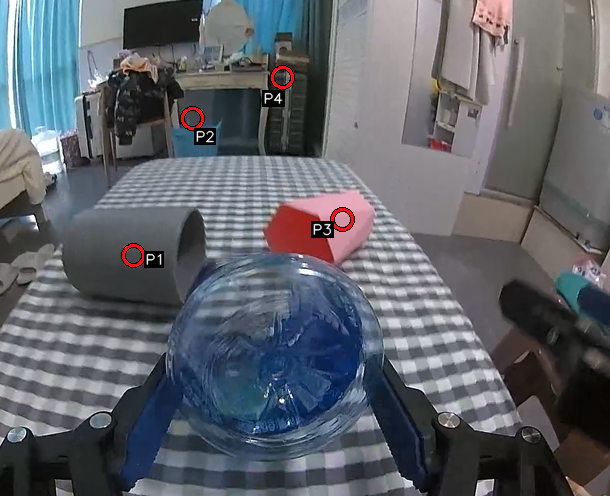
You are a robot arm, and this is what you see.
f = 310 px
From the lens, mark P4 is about 2.09 m away.
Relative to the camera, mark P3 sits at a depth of 0.25 m.
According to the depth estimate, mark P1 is 0.18 m from the camera.
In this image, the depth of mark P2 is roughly 2.47 m.
